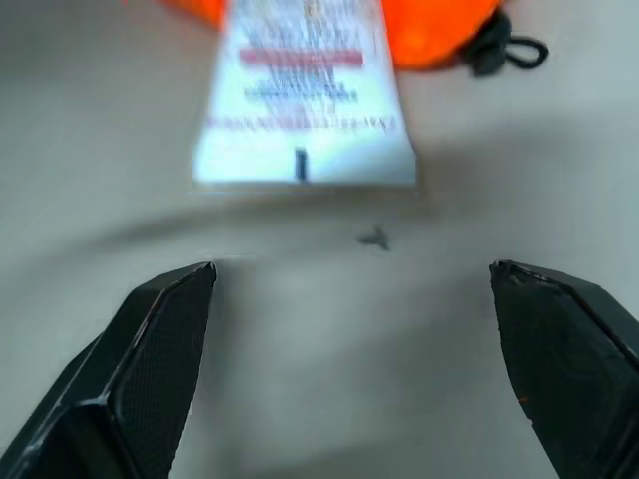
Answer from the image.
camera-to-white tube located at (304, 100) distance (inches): 4.5
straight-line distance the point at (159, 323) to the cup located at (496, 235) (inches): No cup in this image
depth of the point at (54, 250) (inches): 4.2
